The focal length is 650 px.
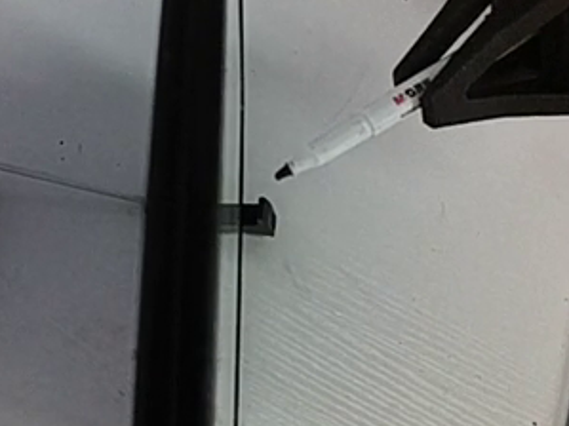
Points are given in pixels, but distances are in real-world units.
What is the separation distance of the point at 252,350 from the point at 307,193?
0.11m

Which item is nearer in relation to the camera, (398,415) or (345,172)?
(398,415)

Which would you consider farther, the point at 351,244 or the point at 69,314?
the point at 351,244

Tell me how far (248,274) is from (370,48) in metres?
0.22

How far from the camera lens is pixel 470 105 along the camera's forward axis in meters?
0.21

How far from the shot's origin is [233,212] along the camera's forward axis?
369 millimetres

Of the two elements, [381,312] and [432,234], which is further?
[432,234]

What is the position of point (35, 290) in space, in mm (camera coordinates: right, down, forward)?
(-127, 41, 313)

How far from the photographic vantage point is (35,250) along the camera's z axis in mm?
322

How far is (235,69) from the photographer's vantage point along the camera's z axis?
1.391 ft

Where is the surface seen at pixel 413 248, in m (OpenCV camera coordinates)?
(0.085, 0.023, 0.421)

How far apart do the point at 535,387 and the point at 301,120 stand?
24.3cm

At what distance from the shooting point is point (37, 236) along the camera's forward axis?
32.5 cm

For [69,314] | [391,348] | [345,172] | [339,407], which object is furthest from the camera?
[345,172]

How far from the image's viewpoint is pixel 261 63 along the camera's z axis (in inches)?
17.12

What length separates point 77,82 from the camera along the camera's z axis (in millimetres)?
373

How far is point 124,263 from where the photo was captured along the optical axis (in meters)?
0.34

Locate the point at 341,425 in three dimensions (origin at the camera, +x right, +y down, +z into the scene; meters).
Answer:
(0.033, 0.118, 0.350)

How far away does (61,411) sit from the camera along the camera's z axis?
0.29 meters

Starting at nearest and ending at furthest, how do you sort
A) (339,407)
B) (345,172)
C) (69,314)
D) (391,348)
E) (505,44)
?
(505,44) < (69,314) < (339,407) < (391,348) < (345,172)

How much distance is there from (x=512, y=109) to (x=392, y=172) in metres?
0.22

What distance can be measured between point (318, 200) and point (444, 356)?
12.7 cm

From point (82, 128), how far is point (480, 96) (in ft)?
0.78
